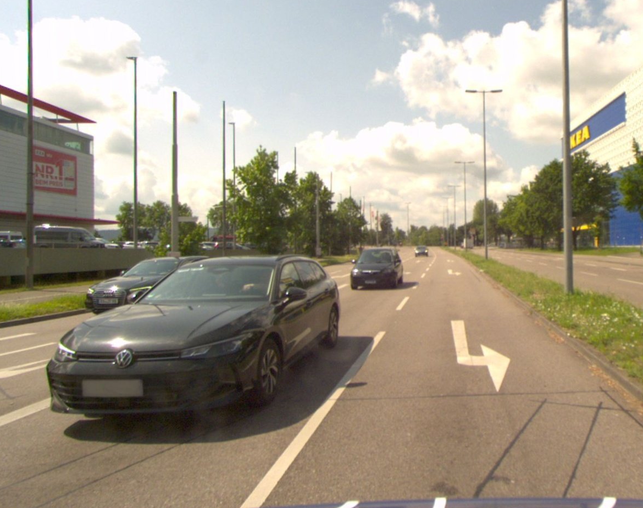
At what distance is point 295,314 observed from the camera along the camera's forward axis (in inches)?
233

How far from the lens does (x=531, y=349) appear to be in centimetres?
743

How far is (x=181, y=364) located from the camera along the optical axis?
176 inches

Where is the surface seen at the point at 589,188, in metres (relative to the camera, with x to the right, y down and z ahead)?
(40.68, -9.88, 68.82)

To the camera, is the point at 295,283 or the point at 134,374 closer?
the point at 134,374

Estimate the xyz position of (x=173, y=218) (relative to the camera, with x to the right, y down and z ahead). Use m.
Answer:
(-8.27, -2.13, 33.03)

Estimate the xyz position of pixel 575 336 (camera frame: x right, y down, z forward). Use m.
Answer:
(3.99, 1.31, 7.21)

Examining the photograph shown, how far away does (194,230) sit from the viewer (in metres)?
33.4

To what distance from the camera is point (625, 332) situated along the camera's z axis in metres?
7.26

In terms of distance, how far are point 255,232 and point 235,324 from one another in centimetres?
4271

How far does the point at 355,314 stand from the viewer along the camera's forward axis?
491 inches

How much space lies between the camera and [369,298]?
1604cm

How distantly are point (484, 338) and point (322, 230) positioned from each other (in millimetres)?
53004

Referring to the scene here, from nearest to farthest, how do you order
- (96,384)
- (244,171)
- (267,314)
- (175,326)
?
(96,384), (175,326), (267,314), (244,171)

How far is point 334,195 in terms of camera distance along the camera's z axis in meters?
60.7

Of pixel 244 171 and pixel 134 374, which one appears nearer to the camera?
pixel 134 374

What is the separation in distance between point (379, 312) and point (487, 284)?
8.78 m

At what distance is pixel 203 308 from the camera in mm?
7120

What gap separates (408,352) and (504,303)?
6.82 meters

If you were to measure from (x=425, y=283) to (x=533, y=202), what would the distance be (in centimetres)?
5890

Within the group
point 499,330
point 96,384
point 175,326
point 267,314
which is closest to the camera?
point 96,384

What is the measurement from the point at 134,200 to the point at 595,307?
33602 millimetres

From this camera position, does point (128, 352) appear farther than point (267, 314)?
No
